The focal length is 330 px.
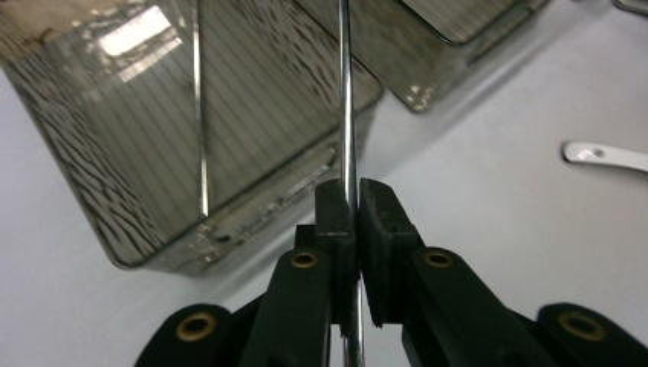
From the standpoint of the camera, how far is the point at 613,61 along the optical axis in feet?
0.883

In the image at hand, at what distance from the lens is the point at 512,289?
0.211 meters

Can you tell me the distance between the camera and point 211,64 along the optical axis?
0.266 m

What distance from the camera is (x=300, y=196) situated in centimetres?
21.4

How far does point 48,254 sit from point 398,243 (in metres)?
0.248

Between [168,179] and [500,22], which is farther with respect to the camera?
[168,179]

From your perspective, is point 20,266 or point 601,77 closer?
point 20,266

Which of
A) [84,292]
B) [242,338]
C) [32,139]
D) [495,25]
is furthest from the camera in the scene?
[32,139]

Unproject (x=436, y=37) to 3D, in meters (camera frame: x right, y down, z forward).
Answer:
(0.062, -0.081, 0.184)

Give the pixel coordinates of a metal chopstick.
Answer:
(346,98)

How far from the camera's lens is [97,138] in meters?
0.240

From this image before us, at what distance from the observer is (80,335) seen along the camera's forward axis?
0.202 m

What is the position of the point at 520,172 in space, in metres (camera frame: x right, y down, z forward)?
(0.141, -0.009, 0.238)

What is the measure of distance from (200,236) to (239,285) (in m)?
0.067

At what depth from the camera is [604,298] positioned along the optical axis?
0.687 ft

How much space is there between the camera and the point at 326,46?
196 mm

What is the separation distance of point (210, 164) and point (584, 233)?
26.4 centimetres

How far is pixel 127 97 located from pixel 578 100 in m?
0.352
